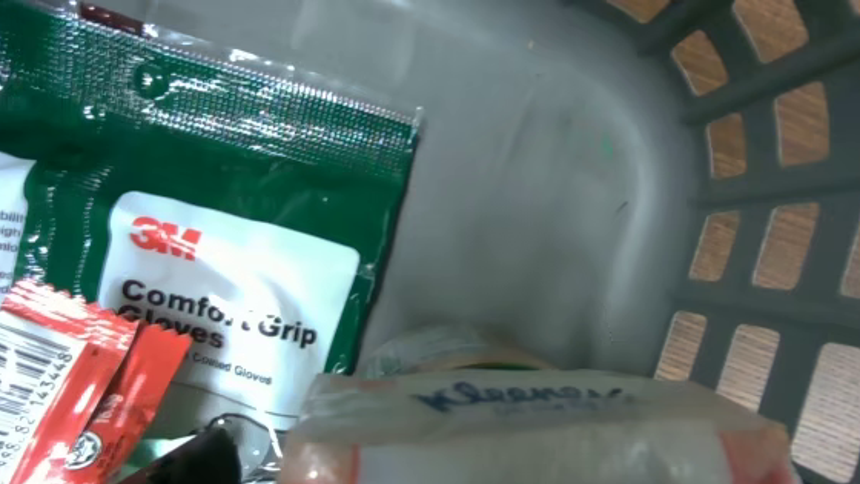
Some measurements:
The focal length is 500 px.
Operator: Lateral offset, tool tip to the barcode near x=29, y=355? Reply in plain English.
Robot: From here, 0.083m to the left.
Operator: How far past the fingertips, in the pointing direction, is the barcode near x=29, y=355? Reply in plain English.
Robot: 0.008m.
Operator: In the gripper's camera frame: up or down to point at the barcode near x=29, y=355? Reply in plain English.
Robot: Needs to go up.
